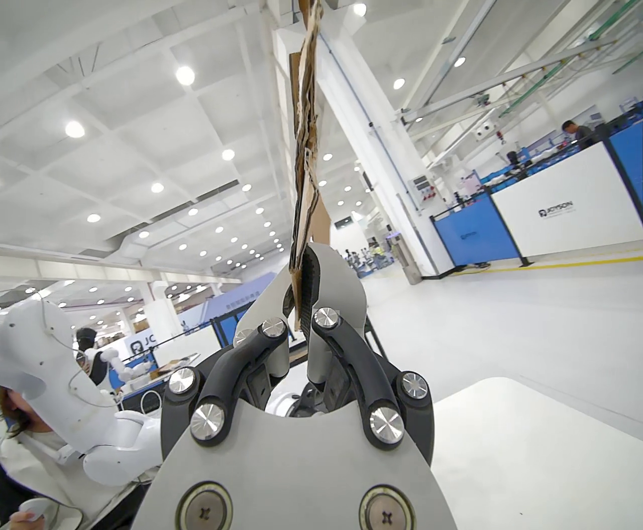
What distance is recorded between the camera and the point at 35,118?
2439mm

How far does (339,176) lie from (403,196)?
226.9 centimetres

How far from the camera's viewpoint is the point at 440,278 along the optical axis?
3.968 m

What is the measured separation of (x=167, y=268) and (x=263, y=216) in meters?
2.600

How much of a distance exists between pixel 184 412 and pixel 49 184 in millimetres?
4659

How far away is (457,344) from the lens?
6.534 feet

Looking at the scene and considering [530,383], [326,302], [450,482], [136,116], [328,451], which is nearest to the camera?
[328,451]

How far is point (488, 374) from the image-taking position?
1477 millimetres

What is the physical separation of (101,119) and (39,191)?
1404 millimetres

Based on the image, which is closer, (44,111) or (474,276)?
(44,111)

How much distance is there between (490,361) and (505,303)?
994mm

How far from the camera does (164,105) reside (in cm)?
302.5

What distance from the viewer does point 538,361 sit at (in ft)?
4.451

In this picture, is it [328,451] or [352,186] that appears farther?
[352,186]

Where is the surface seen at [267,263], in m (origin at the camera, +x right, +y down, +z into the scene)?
(-0.880, 0.085, 5.994)

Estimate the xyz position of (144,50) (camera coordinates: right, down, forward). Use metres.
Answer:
(-1.658, -2.255, 2.450)

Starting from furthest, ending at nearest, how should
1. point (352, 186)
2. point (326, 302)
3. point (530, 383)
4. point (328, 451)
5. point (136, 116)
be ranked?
point (352, 186), point (136, 116), point (530, 383), point (326, 302), point (328, 451)

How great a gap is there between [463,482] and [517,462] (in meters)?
0.087

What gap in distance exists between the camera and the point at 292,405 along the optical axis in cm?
37.0

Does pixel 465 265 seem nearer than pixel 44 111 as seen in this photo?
No

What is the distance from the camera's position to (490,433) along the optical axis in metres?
0.391

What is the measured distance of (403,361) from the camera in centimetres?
214.5

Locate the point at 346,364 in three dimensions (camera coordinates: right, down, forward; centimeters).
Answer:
(1.4, 3.3, 7.6)
